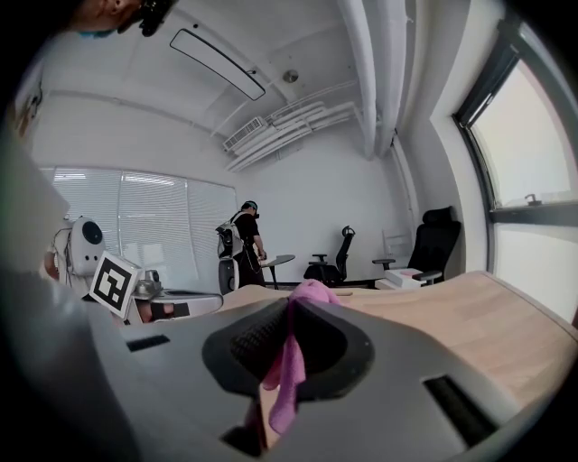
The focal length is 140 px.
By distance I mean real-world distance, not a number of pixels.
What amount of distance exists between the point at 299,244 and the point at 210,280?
1.704 meters

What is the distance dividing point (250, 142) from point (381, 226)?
2.585 meters

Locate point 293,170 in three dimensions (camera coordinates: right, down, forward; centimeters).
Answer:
(3.5, -115.2, 245.1)

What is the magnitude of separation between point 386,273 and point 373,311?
81.4cm

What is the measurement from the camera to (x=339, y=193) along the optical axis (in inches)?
82.06

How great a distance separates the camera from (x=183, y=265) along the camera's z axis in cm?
179.7

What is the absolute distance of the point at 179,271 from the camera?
1721mm

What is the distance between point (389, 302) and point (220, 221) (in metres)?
2.762

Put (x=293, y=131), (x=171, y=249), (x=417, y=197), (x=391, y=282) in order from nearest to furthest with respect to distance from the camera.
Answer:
(x=391, y=282)
(x=417, y=197)
(x=171, y=249)
(x=293, y=131)

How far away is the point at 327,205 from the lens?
2.184 m

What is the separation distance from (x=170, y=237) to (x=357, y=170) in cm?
306.5

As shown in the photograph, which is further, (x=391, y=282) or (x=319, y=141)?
(x=319, y=141)

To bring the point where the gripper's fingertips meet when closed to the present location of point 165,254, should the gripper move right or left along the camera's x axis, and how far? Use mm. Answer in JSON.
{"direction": "left", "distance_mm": 1870}

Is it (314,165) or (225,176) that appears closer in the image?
(314,165)

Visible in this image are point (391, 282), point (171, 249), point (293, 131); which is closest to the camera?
point (391, 282)

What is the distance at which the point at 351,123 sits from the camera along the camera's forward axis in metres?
1.862

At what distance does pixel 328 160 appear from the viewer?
213.5 cm

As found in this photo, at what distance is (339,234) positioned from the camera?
2.110 meters

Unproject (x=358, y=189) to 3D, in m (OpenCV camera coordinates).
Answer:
(1.013, -0.647, 1.936)

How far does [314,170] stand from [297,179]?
350mm

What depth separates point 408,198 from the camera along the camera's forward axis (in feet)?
4.316

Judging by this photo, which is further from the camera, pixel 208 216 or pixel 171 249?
pixel 208 216

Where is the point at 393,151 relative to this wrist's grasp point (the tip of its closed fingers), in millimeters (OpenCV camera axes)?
(1291, -1081, 1245)

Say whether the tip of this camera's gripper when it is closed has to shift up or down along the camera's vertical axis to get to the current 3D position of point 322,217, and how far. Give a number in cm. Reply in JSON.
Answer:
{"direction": "up", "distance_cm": 30.1}

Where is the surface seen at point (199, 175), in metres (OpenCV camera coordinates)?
(-1.739, -1.058, 2.164)

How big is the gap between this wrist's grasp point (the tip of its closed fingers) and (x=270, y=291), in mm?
741

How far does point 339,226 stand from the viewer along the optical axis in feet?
6.911
